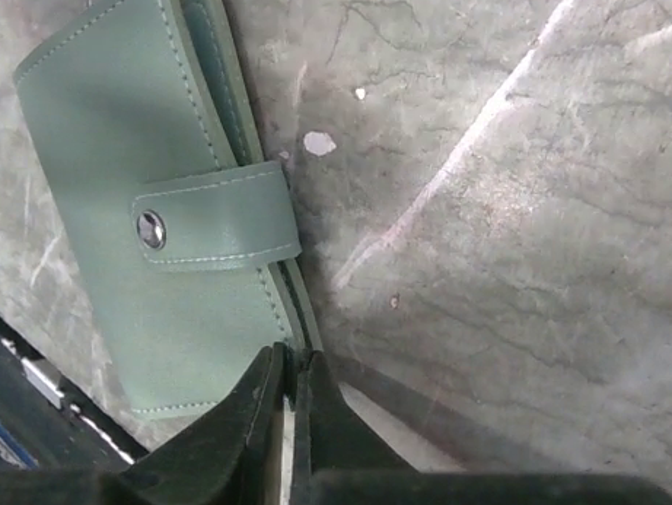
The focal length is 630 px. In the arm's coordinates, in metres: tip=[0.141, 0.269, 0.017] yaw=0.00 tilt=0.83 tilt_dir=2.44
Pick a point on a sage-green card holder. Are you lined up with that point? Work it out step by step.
Sage-green card holder: pixel (168, 189)
Spot straight below the gripper: (319, 347)
Gap right in the image: about -0.030 m
Gap up in the image: about 0.039 m
Image right, in the arm's axes = (cos(yaw), sin(yaw)) = (cos(0.00), sin(0.00)) = (1.000, 0.000)
Image up, in the arm's axes = (-sin(yaw), cos(yaw)) = (0.000, 1.000)
Move = gap right * image right + gap up * image up = -0.030 * (1.000, 0.000) + 0.039 * (0.000, 1.000) = (-0.030, 0.039) m
Target = tip + move = (0.141, 0.269) + (-0.030, 0.039) = (0.111, 0.308) m
Distance to move = sqrt((-0.030)^2 + 0.039^2) = 0.049 m
Lined up (within 0.02 m)? 0.049 >= 0.02, so no
